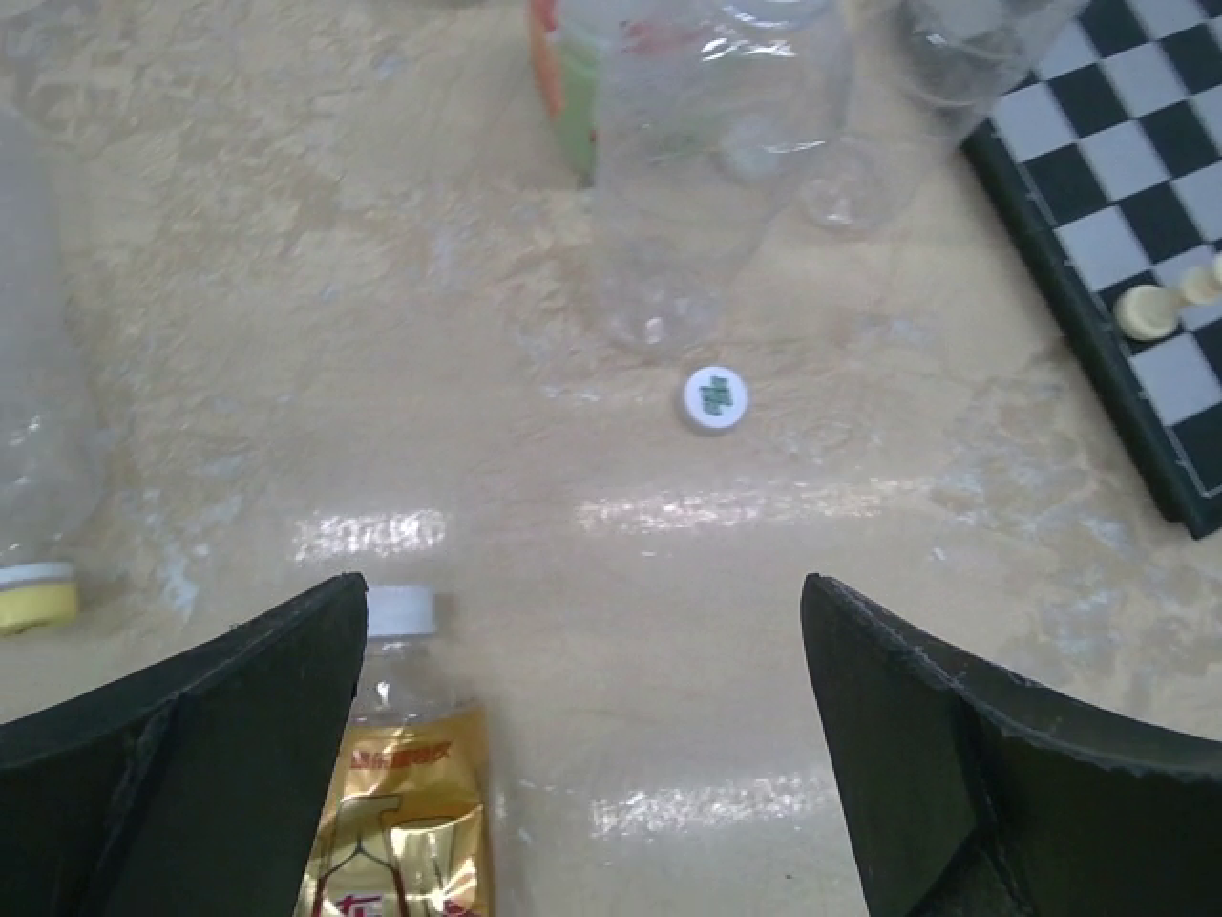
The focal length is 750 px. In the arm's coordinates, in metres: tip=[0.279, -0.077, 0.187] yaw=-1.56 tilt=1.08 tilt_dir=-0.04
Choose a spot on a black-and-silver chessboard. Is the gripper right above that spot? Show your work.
Black-and-silver chessboard: pixel (1096, 161)
Spot straight below the gripper: (559, 616)
Error right in the image: about 0.259 m
Error up in the image: about 0.220 m
Image right, in the arm's axes = (cos(yaw), sin(yaw)) = (cos(-1.56), sin(-1.56)) = (0.011, -1.000)
Image up, in the arm's axes = (-sin(yaw), cos(yaw)) = (1.000, 0.011)
Move = error right * image right + error up * image up = 0.259 * (0.011, -1.000) + 0.220 * (1.000, 0.011) = (0.223, -0.257) m
Goal = tip + move = (0.279, -0.077) + (0.223, -0.257) = (0.502, -0.334) m
Distance to move = sqrt(0.223^2 + (-0.257)^2) = 0.340 m
Lined up (within 0.02 m)? 0.340 >= 0.02, so no
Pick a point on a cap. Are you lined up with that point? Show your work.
Cap: pixel (401, 610)
Spot straight below the gripper: (559, 616)
Error right in the image: about -0.059 m
Error up in the image: about 0.002 m
Image right, in the arm's axes = (cos(yaw), sin(yaw)) = (cos(-1.56), sin(-1.56)) = (0.011, -1.000)
Image up, in the arm's axes = (-sin(yaw), cos(yaw)) = (1.000, 0.011)
Move = error right * image right + error up * image up = -0.059 * (0.011, -1.000) + 0.002 * (1.000, 0.011) = (0.001, 0.059) m
Goal = tip + move = (0.279, -0.077) + (0.001, 0.059) = (0.280, -0.018) m
Distance to move = sqrt(0.001^2 + 0.059^2) = 0.059 m
Lined up (within 0.02 m)? 0.059 >= 0.02, so no
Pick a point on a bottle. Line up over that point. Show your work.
Bottle: pixel (48, 421)
Spot straight below the gripper: (559, 616)
Error right in the image: about -0.215 m
Error up in the image: about 0.079 m
Image right, in the arm's axes = (cos(yaw), sin(yaw)) = (cos(-1.56), sin(-1.56)) = (0.011, -1.000)
Image up, in the arm's axes = (-sin(yaw), cos(yaw)) = (1.000, 0.011)
Move = error right * image right + error up * image up = -0.215 * (0.011, -1.000) + 0.079 * (1.000, 0.011) = (0.077, 0.216) m
Goal = tip + move = (0.279, -0.077) + (0.077, 0.216) = (0.356, 0.139) m
Distance to move = sqrt(0.077^2 + 0.216^2) = 0.229 m
Lined up to begin with (within 0.02 m)? 0.229 >= 0.02, so no
